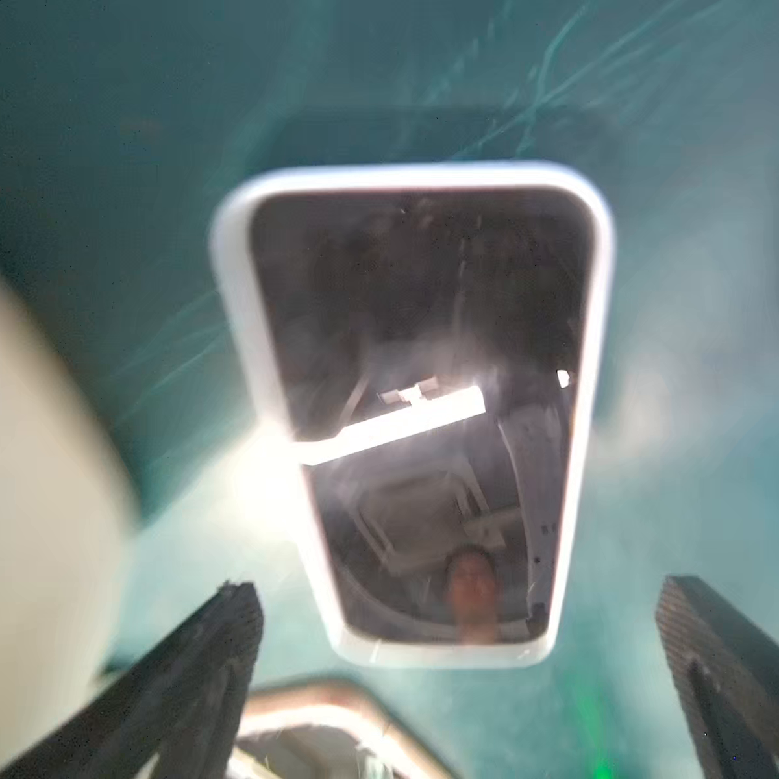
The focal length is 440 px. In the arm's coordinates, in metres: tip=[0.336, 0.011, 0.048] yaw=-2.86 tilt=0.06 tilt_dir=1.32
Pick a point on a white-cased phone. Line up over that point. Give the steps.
White-cased phone: pixel (416, 405)
Spot straight below the gripper: (458, 487)
Gap right in the picture ≈ -0.011 m
Gap up in the picture ≈ 0.027 m
Picture right, in the arm's axes = (cos(yaw), sin(yaw)) = (cos(-2.86), sin(-2.86)) = (-0.961, -0.278)
Picture up, in the arm's axes = (-sin(yaw), cos(yaw)) = (0.278, -0.961)
Move = gap right × picture right + gap up × picture up = -0.011 × (-0.961, -0.278) + 0.027 × (0.278, -0.961) = (0.018, -0.023) m
Goal = tip + move = (0.336, 0.011) + (0.018, -0.023) = (0.354, -0.012) m
Length of the move = √(0.018² + (-0.023)²) = 0.029 m
Lined up before the move (within 0.02 m)? 0.029 ≥ 0.02, so no
